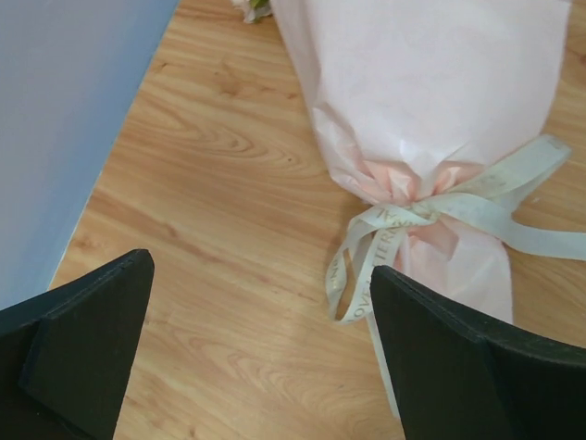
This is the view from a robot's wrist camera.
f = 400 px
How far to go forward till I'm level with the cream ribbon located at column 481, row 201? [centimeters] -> 11.9
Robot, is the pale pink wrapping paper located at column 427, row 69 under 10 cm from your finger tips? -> no
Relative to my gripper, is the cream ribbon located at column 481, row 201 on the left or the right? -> right
